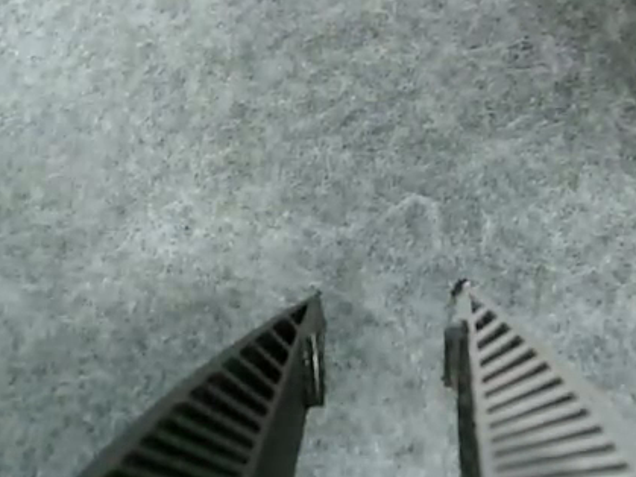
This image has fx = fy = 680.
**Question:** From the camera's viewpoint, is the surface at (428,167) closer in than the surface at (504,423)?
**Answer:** No.

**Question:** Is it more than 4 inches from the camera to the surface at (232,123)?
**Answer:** Yes.

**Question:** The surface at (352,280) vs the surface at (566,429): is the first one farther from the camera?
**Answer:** Yes.

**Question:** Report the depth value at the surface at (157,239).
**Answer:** 7.5 inches.

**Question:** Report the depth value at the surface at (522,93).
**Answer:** 6.8 inches.

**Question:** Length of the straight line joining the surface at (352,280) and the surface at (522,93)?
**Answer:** 2.6 inches.

